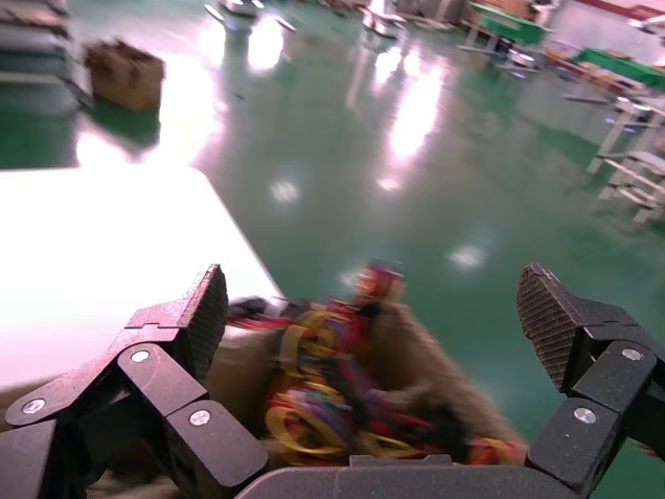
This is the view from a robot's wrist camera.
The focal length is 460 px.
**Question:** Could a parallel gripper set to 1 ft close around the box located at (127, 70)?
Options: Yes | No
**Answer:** No

